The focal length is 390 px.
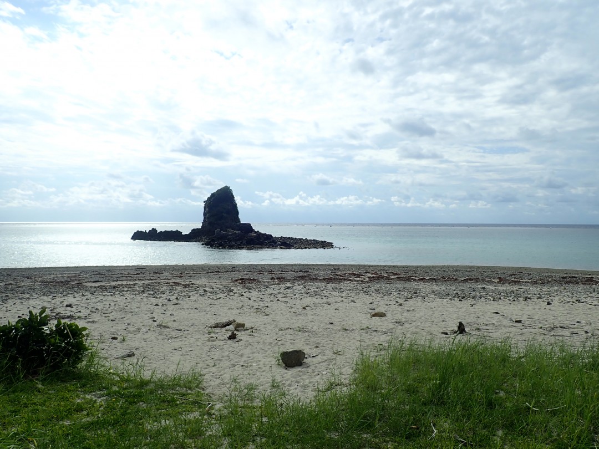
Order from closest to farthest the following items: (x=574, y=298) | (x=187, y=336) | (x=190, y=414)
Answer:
(x=190, y=414) < (x=187, y=336) < (x=574, y=298)

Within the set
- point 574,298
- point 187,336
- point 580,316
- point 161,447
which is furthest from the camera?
point 574,298

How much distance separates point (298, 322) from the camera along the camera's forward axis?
41.8 feet

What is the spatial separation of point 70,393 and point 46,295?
14293mm

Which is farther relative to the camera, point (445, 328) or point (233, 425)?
point (445, 328)

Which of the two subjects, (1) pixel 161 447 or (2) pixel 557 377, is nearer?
(1) pixel 161 447

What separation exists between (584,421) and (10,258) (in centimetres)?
6057

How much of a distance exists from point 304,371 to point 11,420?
4762mm

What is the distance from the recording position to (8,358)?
6590 mm

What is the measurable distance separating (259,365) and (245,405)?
2.31 meters

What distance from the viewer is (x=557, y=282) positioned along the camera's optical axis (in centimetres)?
2553

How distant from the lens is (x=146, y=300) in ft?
55.4

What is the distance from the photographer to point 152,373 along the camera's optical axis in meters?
6.96

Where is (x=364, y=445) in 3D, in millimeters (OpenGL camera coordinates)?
(817, -2800, -4957)

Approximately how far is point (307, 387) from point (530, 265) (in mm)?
45547

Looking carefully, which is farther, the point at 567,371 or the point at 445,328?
the point at 445,328

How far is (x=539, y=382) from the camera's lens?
606 cm

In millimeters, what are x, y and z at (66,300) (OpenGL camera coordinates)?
(-9905, -3215, -16656)

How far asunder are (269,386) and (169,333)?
4.94 metres

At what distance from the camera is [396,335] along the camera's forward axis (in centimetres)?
1080

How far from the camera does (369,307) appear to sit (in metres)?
15.5

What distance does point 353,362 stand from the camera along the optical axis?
8297 millimetres

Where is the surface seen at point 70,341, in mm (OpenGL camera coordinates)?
(-4124, -2115, -7070)
